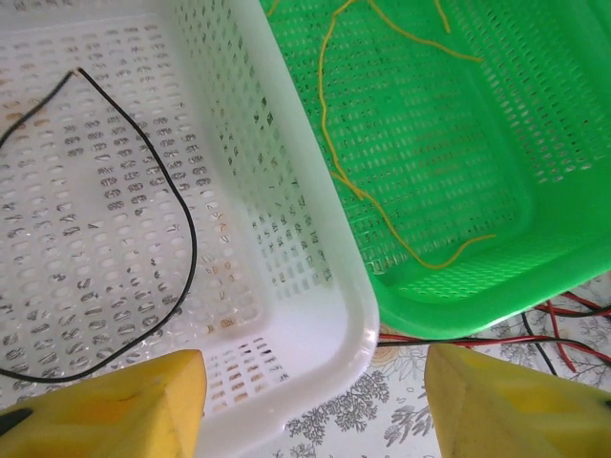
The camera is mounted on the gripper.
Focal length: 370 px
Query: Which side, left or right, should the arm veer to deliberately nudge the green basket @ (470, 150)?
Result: Right.
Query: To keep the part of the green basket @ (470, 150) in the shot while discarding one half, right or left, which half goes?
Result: Left.
